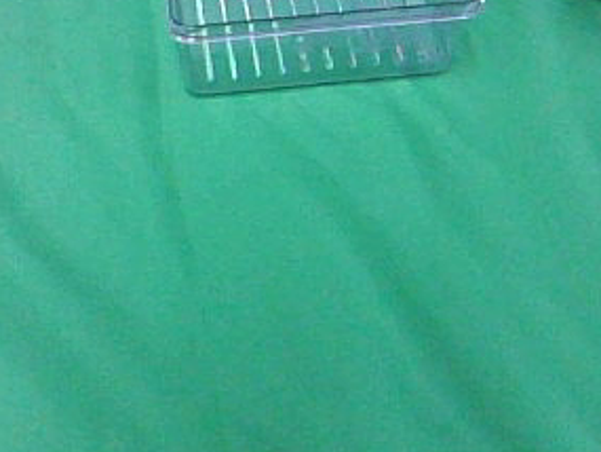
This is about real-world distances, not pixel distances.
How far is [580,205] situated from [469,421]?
0.108 m

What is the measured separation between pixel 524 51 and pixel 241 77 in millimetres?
133

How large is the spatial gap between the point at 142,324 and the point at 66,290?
3.3cm

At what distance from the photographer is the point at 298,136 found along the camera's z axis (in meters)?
0.448

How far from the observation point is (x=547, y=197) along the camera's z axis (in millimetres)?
438

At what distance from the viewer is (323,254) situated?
41.7 centimetres

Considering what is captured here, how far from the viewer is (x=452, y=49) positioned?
0.457 meters

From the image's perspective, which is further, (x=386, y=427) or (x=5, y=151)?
(x=5, y=151)

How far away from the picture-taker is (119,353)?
0.389 m

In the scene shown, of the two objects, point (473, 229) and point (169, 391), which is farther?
point (473, 229)

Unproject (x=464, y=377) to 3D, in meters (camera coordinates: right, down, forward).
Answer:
(0.059, 0.054, 0.393)

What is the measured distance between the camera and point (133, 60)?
1.525 ft

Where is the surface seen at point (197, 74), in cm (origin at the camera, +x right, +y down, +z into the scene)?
(-4.5, -6.6, 45.3)

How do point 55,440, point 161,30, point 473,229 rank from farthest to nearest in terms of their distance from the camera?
point 161,30 > point 473,229 > point 55,440

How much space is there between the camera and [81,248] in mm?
412

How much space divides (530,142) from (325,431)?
0.520 feet

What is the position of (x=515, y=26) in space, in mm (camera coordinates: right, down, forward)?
(101, -94, 489)

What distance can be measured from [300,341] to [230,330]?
2.6 centimetres

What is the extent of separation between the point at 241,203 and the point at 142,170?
0.147ft

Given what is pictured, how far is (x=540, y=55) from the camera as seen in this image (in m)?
0.481

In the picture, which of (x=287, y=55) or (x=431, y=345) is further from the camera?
(x=287, y=55)

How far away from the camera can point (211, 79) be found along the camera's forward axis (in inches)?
17.90

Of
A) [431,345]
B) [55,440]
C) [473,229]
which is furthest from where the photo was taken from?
[473,229]
